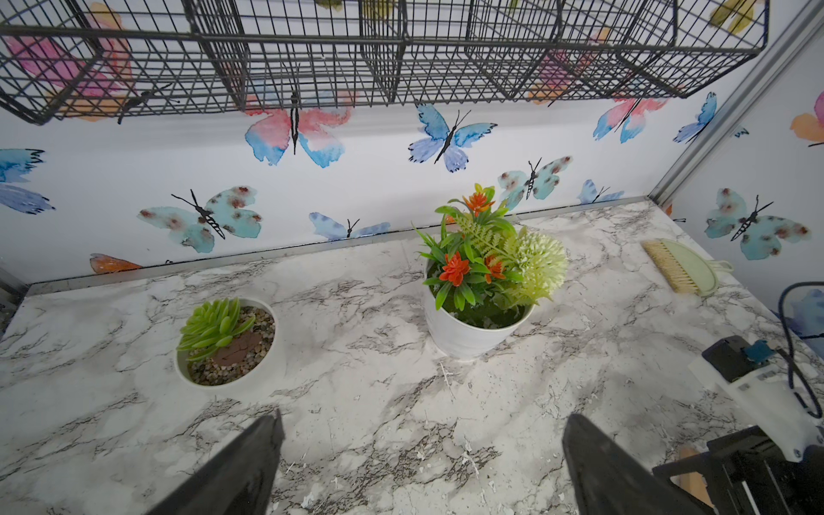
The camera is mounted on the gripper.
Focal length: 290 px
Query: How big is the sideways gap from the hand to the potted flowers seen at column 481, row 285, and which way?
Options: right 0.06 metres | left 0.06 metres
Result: right 0.06 metres
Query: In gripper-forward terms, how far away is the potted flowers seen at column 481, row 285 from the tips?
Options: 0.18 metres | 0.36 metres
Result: 0.18 metres
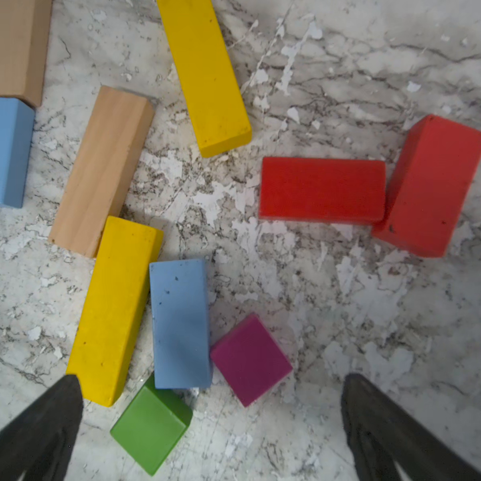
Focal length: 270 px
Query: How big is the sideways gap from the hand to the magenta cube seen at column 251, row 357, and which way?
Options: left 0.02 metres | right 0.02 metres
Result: right 0.02 metres
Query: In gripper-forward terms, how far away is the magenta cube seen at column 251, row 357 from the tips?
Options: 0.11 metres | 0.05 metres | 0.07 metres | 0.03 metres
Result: 0.03 metres
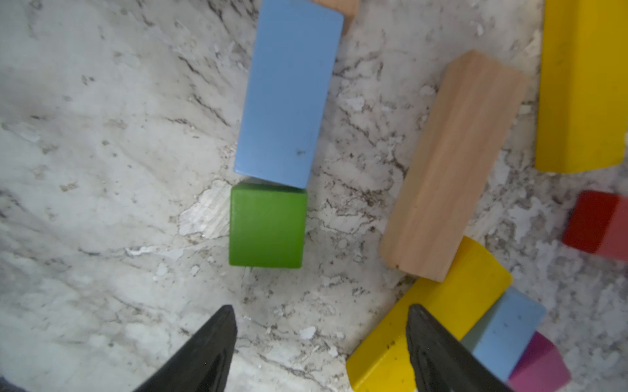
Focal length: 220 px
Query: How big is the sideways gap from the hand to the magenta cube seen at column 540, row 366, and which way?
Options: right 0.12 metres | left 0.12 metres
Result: right 0.12 metres
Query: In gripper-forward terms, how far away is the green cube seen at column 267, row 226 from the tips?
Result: 0.01 metres
